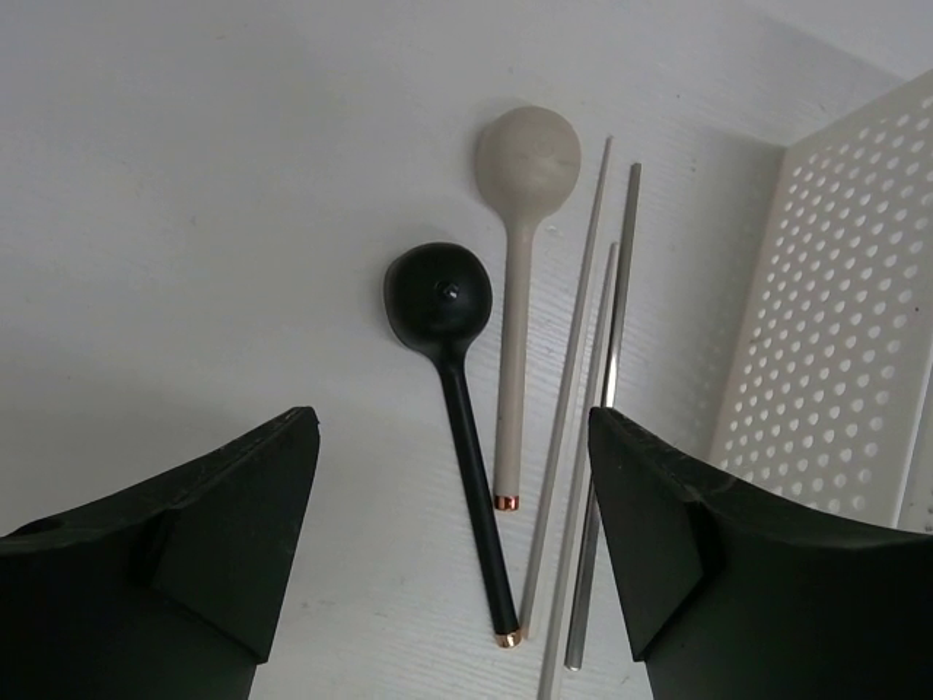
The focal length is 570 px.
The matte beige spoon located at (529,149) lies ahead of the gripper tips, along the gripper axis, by 13.6 cm.
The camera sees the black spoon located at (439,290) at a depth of 22.8 cm.
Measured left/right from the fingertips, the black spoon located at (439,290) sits 0.6 cm left.
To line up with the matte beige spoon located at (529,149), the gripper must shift right.
